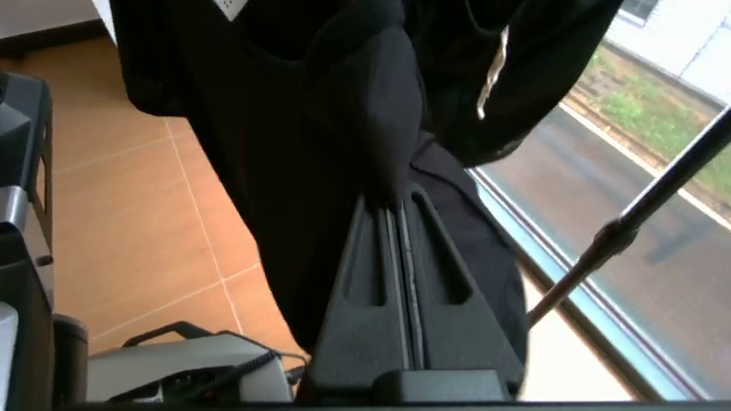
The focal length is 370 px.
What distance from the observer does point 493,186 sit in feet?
4.570

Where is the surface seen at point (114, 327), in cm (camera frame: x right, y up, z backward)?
(-78.3, -37.8, -113.8)

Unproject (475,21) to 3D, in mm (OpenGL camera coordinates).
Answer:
(138, 232, -460)

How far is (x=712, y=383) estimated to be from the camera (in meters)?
1.008

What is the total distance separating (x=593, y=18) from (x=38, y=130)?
70.7 centimetres

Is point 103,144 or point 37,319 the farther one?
point 103,144

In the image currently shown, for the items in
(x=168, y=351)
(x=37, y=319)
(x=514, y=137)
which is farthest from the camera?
(x=168, y=351)

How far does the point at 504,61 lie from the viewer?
1.654 ft

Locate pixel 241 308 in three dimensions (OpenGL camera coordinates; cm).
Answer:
(-40.0, -33.3, -119.0)

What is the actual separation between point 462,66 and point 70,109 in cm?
198.8

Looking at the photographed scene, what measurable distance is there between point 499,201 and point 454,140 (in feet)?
2.582

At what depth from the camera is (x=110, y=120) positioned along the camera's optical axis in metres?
1.699

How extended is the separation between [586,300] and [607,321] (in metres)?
0.077

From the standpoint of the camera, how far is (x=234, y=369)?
3.021 ft

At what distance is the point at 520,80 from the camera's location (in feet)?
1.811

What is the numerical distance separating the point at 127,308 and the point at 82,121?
104.3 cm

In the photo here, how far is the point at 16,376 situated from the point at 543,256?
1.287 meters

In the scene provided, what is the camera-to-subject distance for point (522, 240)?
1.273 m

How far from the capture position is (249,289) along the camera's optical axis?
1.234 meters

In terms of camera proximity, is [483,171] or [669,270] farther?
[483,171]

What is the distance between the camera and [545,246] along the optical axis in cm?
124.6

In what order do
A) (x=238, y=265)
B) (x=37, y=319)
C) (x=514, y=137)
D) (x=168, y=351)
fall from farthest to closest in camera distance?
(x=238, y=265) → (x=168, y=351) → (x=514, y=137) → (x=37, y=319)
